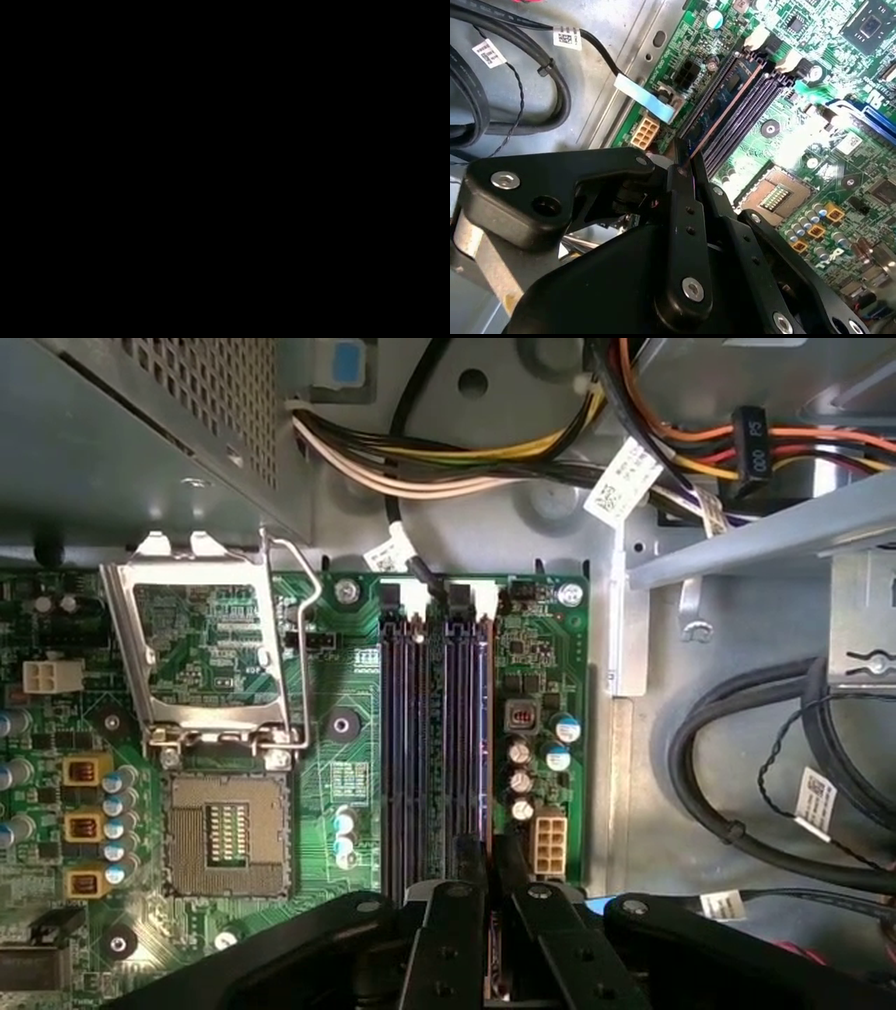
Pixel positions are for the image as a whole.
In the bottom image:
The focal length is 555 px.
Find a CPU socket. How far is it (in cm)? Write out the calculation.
Position in the image: (222, 834)
Endpoints: (165, 835), (289, 835)
Span in pixels = 289 - 165 = 124 px
Physical span ~ 4.0 cm
Depth = focal length * physical span / span in pixels = 555 * 4.0 / 124 = 17.9 cm
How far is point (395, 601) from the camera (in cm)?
16.4
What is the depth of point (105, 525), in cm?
14.9
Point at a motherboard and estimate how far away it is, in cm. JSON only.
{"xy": [539, 660], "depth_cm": 18.1}
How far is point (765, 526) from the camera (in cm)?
10.5
